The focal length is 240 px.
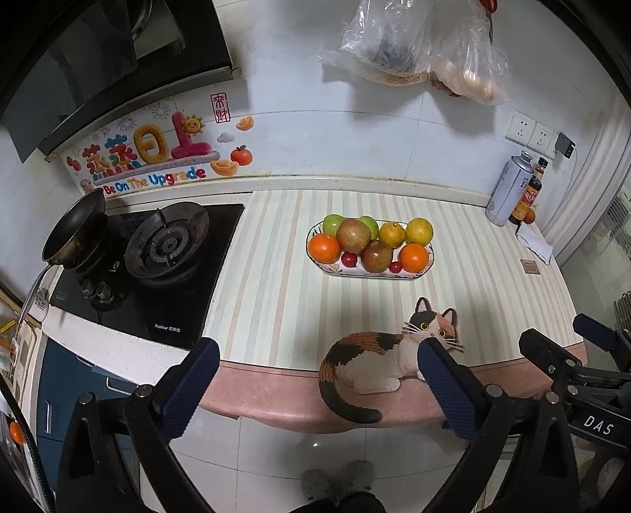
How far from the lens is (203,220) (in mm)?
526

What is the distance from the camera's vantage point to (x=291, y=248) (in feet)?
1.75

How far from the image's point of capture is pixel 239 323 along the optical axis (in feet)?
1.42

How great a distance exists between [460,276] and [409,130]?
36.7 centimetres

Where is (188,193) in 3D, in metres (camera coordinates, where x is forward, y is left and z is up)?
(0.657, 0.403, 0.235)

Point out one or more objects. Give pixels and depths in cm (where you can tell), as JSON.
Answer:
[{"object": "oval white plate", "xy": [347, 272], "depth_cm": 47.7}, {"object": "pan", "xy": [73, 229]}, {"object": "gas stove", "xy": [165, 245], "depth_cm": 52.5}, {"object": "cat-shaped mat", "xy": [384, 357], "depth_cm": 39.0}]

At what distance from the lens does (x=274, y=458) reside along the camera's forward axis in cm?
84.7

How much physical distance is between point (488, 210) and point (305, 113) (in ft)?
1.94

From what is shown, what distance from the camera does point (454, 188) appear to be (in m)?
0.61

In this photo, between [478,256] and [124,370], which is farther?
[478,256]

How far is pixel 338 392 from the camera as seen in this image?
358 millimetres

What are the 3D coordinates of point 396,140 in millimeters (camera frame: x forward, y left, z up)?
(516, -196, 315)

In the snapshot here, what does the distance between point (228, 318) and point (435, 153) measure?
0.63m

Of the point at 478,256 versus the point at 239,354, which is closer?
the point at 239,354

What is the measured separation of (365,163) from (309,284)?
35.2 cm

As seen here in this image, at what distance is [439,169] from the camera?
0.57 m

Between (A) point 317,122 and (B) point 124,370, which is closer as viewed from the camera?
(B) point 124,370

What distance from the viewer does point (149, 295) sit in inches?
18.03
